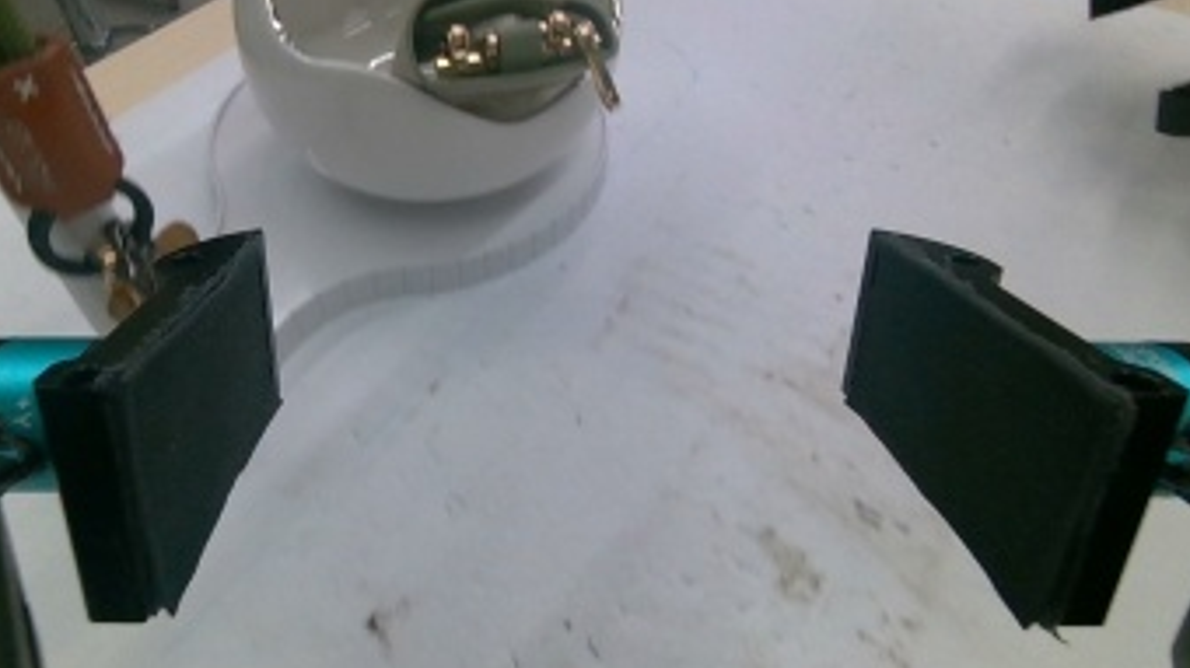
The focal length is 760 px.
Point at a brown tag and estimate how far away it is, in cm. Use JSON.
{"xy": [26, 106], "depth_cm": 16.1}
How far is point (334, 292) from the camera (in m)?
0.264
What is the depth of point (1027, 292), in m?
0.279
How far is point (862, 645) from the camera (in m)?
0.199
